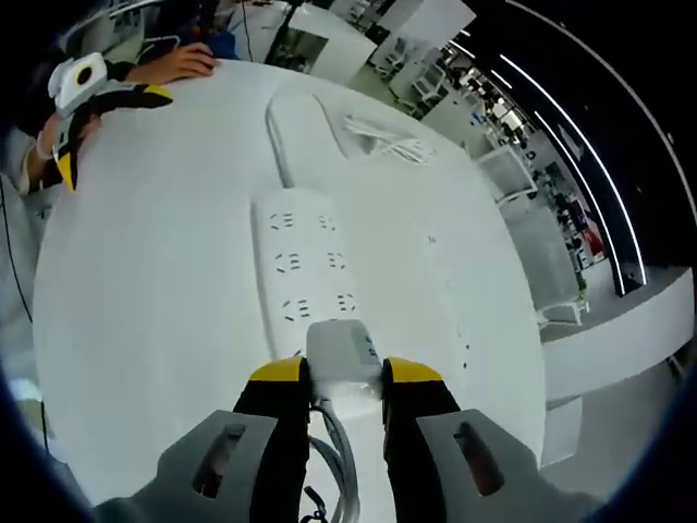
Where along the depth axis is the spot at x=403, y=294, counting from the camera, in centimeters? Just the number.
31.0
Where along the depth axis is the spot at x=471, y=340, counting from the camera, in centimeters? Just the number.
35.6
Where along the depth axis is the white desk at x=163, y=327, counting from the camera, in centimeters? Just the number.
15.3
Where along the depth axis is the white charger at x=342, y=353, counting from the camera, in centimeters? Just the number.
10.5
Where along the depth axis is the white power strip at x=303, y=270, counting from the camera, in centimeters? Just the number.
21.3
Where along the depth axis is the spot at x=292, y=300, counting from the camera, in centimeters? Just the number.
19.9
